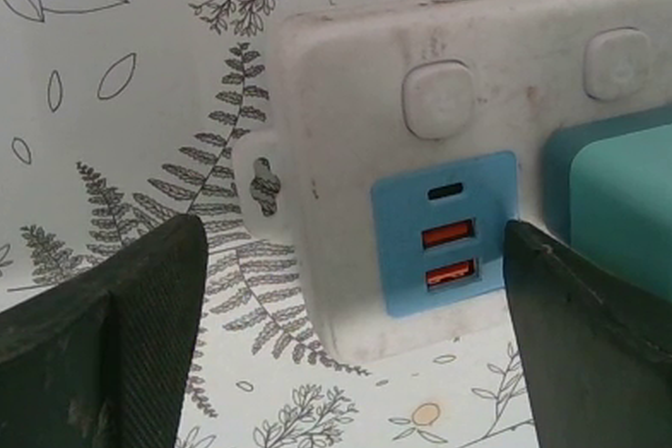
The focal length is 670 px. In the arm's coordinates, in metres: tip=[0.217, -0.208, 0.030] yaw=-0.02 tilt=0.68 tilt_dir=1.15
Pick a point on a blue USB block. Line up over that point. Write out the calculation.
Blue USB block: pixel (442, 214)
Spot straight below the gripper: (351, 231)
Offset right in the image ≈ 0.018 m
Offset up in the image ≈ 0.005 m
Image right, in the arm's axes = (cos(yaw), sin(yaw)) = (cos(-0.02), sin(-0.02)) = (1.000, -0.020)
Image up, in the arm's axes = (-sin(yaw), cos(yaw)) = (0.020, 1.000)
Move = offset right * image right + offset up * image up = 0.018 * (1.000, -0.020) + 0.005 * (0.020, 1.000) = (0.018, 0.005) m
Target = tip + move = (0.217, -0.208) + (0.018, 0.005) = (0.235, -0.203) m
Distance to move = sqrt(0.018^2 + 0.005^2) = 0.019 m
Lined up before the move (within 0.02 m)? 0.019 < 0.02, so yes
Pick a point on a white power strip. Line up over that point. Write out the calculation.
White power strip: pixel (650, 33)
Spot straight below the gripper: (351, 231)
Offset right in the image ≈ 0.066 m
Offset up in the image ≈ 0.043 m
Image right, in the arm's axes = (cos(yaw), sin(yaw)) = (cos(-0.02), sin(-0.02)) = (1.000, -0.020)
Image up, in the arm's axes = (-sin(yaw), cos(yaw)) = (0.020, 1.000)
Move = offset right * image right + offset up * image up = 0.066 * (1.000, -0.020) + 0.043 * (0.020, 1.000) = (0.067, 0.042) m
Target = tip + move = (0.217, -0.208) + (0.067, 0.042) = (0.284, -0.166) m
Distance to move = sqrt(0.067^2 + 0.042^2) = 0.079 m
Lined up before the move (within 0.02 m)? 0.079 >= 0.02, so no
